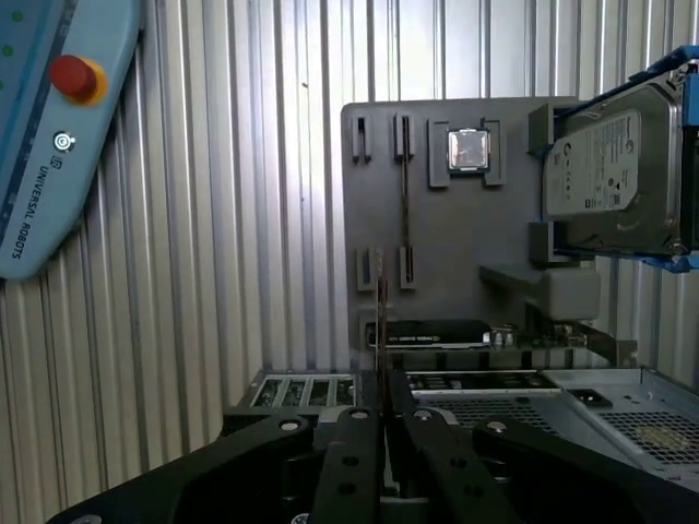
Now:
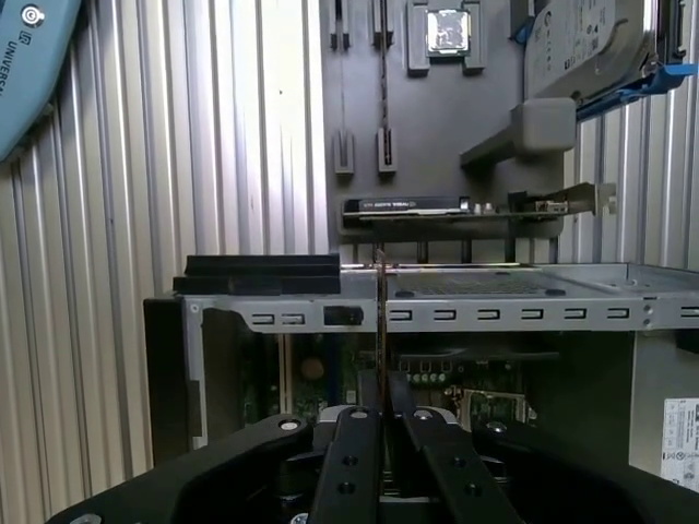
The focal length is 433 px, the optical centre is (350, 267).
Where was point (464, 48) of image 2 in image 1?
[484, 166]
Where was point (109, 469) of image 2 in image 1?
out of view
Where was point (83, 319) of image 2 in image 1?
[109, 420]
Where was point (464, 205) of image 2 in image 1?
[486, 338]
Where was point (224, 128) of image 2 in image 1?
[247, 238]
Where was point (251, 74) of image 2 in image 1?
[274, 186]
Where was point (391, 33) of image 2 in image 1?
[413, 153]
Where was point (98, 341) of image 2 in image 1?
[123, 440]
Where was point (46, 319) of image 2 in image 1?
[72, 419]
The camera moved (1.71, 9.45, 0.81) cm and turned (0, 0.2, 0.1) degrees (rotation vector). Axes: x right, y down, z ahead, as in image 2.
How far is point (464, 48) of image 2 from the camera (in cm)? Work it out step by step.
In image 1: (484, 166)
Lens distortion: small
Corrected for the turn = (484, 166) rotated by (0, -0.2, -0.1) degrees = (482, 166)
Shift in y = 166 - 48 = 118 px
Pixels from centre = 166 - 267 = -101 px
Depth = (focal length * move down - pixels from centre * move ahead) / shift = (433 * 9.45 - (-101) * 0.81) / 118 = (4091.85 - (-81.81)) / 118 = 4173.66 / 118 = 35.4 cm
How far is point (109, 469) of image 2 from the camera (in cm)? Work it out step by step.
In image 1: out of view, so can't triangulate
Depth: about 39.9 cm
